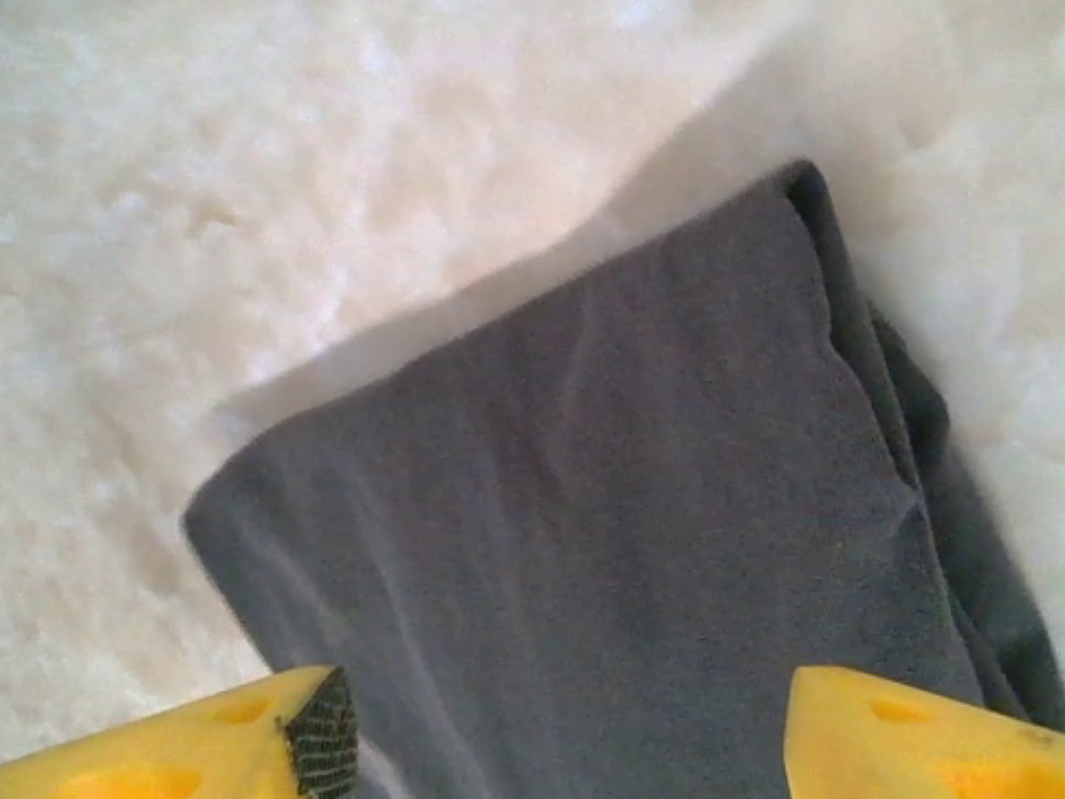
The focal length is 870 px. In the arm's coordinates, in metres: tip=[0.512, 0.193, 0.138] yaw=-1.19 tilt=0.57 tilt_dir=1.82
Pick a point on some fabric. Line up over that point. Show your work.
Fabric: pixel (571, 544)
Going straight down, the gripper lands at: (845, 393)
Offset right in the image: about -0.064 m
Offset up in the image: about -0.056 m
Image right, in the arm's axes = (cos(yaw), sin(yaw)) = (cos(-1.19), sin(-1.19)) = (0.372, -0.928)
Image up, in the arm's axes = (-sin(yaw), cos(yaw)) = (0.928, 0.372)
Move = offset right * image right + offset up * image up = -0.064 * (0.372, -0.928) + (-0.056) * (0.928, 0.372) = (-0.076, 0.039) m
Goal = tip + move = (0.512, 0.193) + (-0.076, 0.039) = (0.436, 0.232) m
Distance to move = sqrt((-0.076)^2 + 0.039^2) = 0.085 m
Lined up before moving (within 0.02 m)? 0.085 >= 0.02, so no
